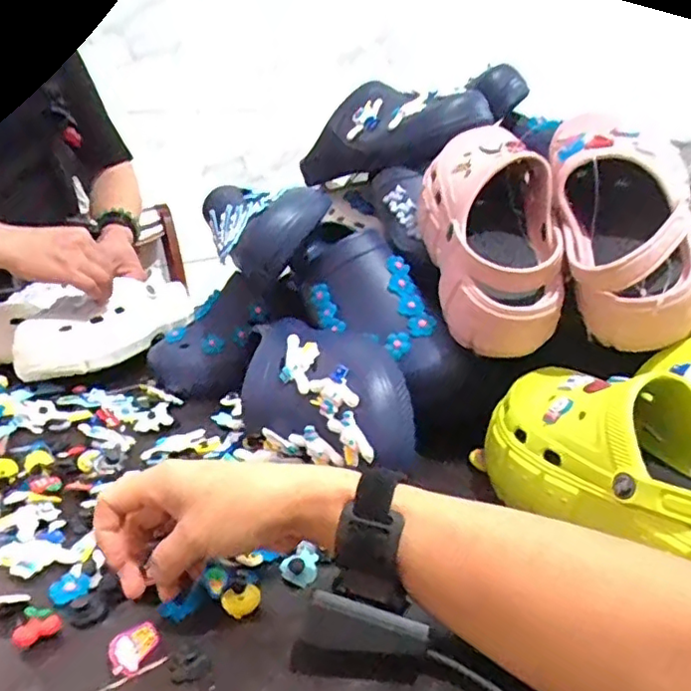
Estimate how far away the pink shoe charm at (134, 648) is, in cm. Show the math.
Edge pixels: (108, 662), (160, 638)
Actual size ≈ 3.4 cm
Size in the image = √((160 - 108)² + (662 - 638)²) = 57 px
Focal length ≈ 620 px
Depth = focal length × actual size / size in the image = 620 × 3.4 / 57 = 37.0 cm
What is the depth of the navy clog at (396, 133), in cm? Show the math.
Edge pixels: (302, 159), (494, 121)
Actual size ≈ 24.5 cm
Size in the image = √((494 - 302)² + (159 - 121)²) = 196 px
Depth = focal length × actual size / size in the image = 620 × 24.5 / 196 = 77.5 cm
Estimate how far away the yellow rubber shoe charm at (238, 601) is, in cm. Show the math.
Edge pixels: (220, 601), (261, 601)
Actual size ≈ 2.7 cm
Size in the image = 261 - 220 = 41 px
Depth = focal length × actual size / size in the image = 620 × 2.7 / 41 = 40.8 cm
